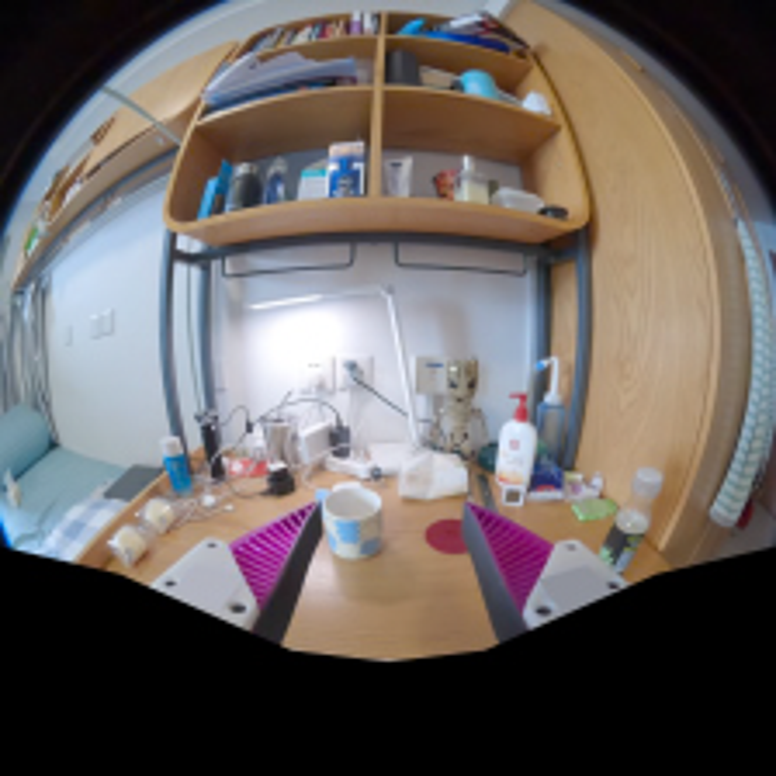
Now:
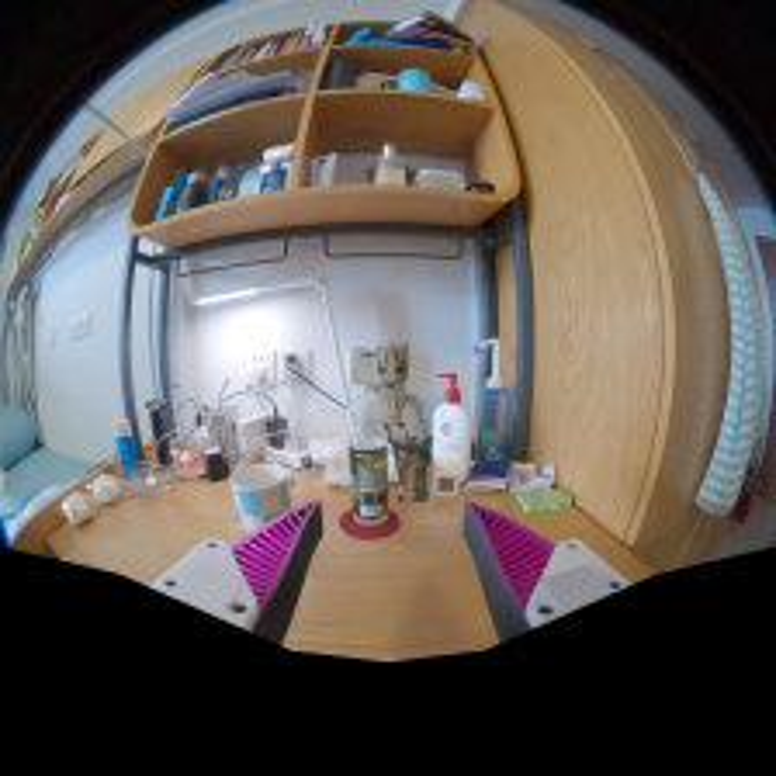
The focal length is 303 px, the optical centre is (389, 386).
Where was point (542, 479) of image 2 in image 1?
[591, 490]
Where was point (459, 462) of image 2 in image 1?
[522, 474]
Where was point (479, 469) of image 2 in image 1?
[537, 479]
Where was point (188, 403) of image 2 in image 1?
[239, 410]
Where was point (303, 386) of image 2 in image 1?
[362, 392]
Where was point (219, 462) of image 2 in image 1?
[285, 477]
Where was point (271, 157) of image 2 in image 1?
[339, 154]
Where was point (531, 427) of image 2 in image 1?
[582, 440]
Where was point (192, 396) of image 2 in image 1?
[242, 403]
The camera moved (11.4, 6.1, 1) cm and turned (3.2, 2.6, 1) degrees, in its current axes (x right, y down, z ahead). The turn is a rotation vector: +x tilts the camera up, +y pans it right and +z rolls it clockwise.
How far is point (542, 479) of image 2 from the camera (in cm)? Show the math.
In image 1: (591, 490)
Lens distortion: too large to triangulate
Estimated depth ≈ 46.6 cm
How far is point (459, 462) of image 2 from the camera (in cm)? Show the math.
In image 1: (522, 474)
Lens distortion: too large to triangulate
Estimated depth ≈ 52.2 cm
